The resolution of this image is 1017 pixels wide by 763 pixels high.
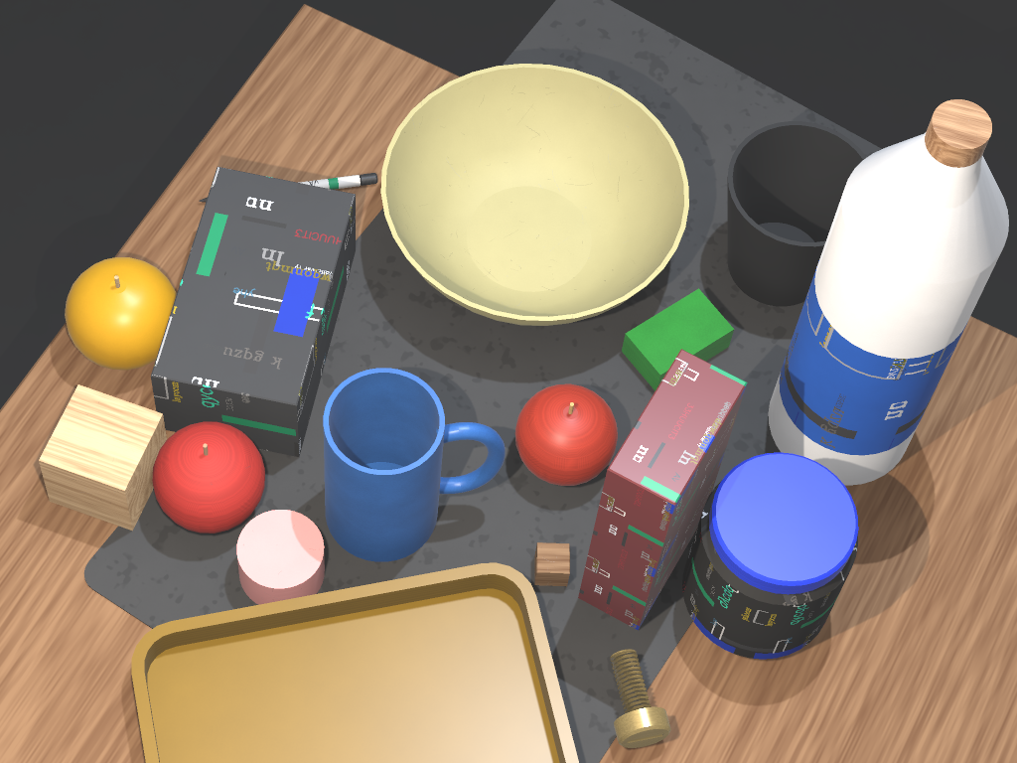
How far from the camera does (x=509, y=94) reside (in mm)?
1407

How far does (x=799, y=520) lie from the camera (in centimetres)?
120.5

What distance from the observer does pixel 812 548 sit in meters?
1.197

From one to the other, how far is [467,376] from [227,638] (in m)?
0.223

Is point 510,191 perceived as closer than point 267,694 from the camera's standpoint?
No

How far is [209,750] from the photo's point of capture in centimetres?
122.5

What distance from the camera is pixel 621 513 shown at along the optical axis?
3.846 feet

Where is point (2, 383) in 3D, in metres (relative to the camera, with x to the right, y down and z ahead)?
(-0.465, 0.002, 2.027)

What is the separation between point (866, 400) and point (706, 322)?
0.487 ft

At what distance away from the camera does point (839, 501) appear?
1212 mm

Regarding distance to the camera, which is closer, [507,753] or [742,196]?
[507,753]

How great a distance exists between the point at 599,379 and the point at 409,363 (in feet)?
0.385

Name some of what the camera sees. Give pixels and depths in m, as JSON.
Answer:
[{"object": "cup", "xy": [786, 203], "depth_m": 1.404}, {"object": "block", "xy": [103, 457], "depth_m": 1.253}]

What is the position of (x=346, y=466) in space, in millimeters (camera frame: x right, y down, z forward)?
(-88, 46, 1197)

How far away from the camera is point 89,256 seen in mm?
2099

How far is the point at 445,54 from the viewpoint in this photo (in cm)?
224.3

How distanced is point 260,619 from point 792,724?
308mm

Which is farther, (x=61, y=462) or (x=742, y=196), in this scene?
(x=742, y=196)
